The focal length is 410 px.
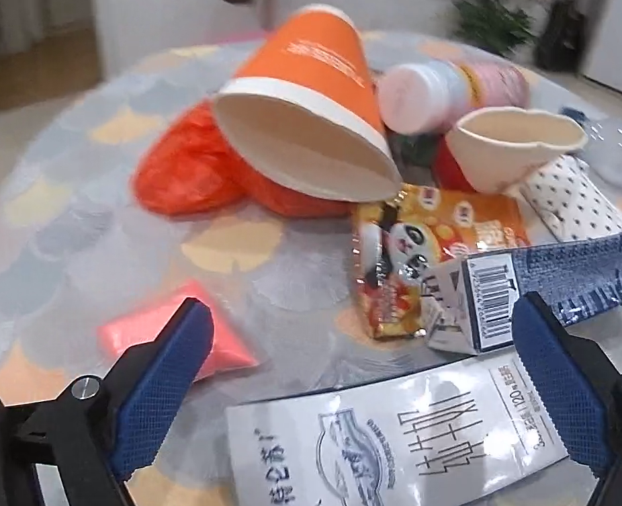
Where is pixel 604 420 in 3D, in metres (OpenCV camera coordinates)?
(0.053, 0.034, 0.059)

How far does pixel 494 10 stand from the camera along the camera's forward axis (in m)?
1.706

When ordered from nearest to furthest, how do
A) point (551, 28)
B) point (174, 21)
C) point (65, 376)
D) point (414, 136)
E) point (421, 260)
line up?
1. point (65, 376)
2. point (421, 260)
3. point (414, 136)
4. point (174, 21)
5. point (551, 28)

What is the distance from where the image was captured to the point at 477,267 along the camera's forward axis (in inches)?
6.19

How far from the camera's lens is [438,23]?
1894mm

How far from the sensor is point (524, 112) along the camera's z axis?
0.206m

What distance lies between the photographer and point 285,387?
0.181 m

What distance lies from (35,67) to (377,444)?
2912 mm

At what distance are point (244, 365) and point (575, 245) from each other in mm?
163

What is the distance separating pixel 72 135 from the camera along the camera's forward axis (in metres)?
0.295

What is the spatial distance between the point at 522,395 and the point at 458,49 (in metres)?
0.412

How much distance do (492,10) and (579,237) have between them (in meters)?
2.050

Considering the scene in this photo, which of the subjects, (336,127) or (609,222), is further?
(609,222)

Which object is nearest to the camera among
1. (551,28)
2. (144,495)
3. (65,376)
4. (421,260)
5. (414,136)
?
(144,495)

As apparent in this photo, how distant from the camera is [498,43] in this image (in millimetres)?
1762

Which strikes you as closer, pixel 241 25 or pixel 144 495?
pixel 144 495

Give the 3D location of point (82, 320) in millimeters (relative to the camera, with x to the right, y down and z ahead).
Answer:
(-122, 40, 195)

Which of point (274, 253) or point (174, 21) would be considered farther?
point (174, 21)

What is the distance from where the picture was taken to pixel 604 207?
0.236 m

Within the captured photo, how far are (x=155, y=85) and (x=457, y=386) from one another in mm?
342

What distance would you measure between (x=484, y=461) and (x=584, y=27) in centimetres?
307.2

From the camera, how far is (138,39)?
152.3 cm

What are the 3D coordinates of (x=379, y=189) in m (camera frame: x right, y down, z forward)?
(0.038, -0.035, 0.224)
